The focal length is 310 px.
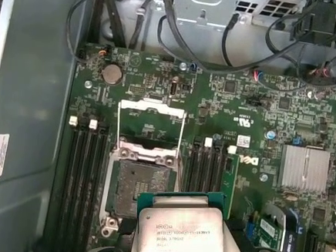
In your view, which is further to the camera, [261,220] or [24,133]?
[261,220]

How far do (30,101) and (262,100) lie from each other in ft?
0.72

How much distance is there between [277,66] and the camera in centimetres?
33.0

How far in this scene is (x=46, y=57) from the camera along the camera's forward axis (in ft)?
0.82

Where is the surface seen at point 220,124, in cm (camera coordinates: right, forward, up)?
(5.4, 31.7, 0.2)

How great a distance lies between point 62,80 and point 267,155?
21.9 cm

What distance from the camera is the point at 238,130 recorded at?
12.46 inches

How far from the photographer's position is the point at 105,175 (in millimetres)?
315

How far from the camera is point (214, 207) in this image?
16.1 cm

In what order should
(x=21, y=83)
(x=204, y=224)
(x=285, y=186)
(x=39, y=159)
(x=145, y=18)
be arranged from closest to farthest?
(x=204, y=224) → (x=21, y=83) → (x=39, y=159) → (x=285, y=186) → (x=145, y=18)

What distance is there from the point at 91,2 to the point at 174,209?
0.26 metres

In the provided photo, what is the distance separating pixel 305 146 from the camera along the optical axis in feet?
1.03

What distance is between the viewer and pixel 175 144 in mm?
316

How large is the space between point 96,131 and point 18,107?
0.325ft

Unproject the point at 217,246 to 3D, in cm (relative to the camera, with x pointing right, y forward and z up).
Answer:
(2.4, 15.4, -6.0)

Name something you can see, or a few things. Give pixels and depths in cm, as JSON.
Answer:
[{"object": "cpu cover", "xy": [151, 104], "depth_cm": 31.7}, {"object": "silver heat sink", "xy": [304, 167], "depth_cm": 30.7}]

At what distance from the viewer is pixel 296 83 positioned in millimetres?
317

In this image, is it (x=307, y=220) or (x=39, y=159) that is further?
(x=307, y=220)
